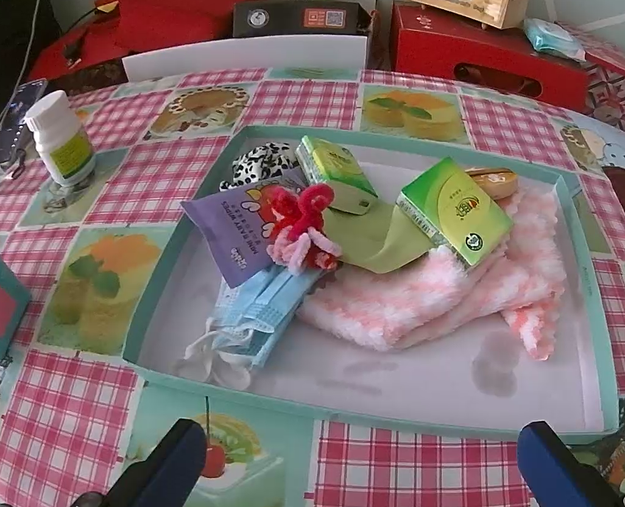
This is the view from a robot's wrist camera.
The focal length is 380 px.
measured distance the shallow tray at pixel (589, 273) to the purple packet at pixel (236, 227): 24.4cm
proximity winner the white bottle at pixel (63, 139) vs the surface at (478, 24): The white bottle at pixel (63, 139)
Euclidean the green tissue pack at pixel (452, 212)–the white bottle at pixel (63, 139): 37.3cm
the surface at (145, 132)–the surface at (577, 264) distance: 45.5cm
